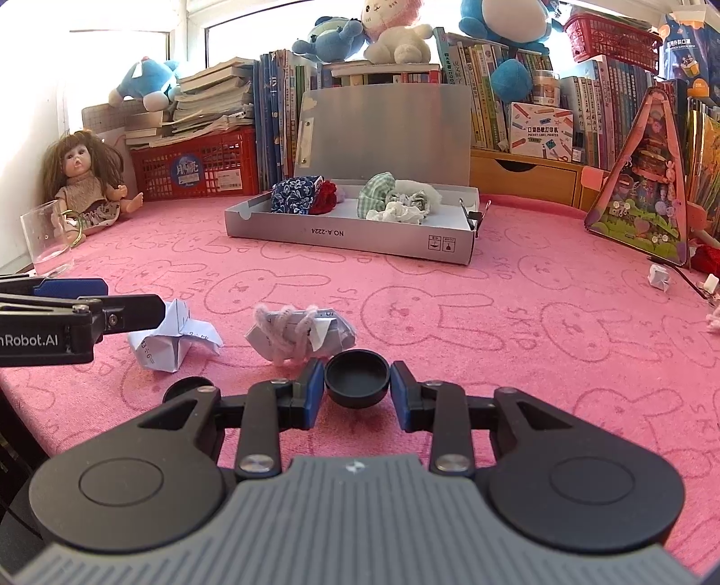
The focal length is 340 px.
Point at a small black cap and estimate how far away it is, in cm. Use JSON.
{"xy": [358, 378], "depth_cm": 15.0}
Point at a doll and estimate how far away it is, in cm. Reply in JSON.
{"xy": [86, 180], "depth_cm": 48.0}
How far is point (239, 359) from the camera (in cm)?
19.8
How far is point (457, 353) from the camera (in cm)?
20.2
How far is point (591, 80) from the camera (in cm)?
39.5
